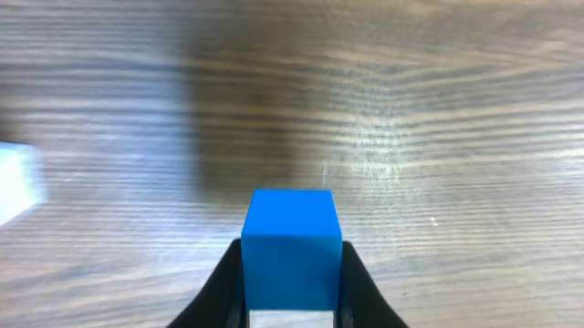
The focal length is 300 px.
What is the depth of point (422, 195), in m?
0.134
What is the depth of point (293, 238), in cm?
7.6
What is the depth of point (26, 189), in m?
0.120
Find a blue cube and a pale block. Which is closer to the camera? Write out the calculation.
Blue cube: at (292, 245), depth: about 7.6 cm
Pale block: at (18, 182), depth: about 11.6 cm
Depths: 7.6 < 11.6
Closer: blue cube
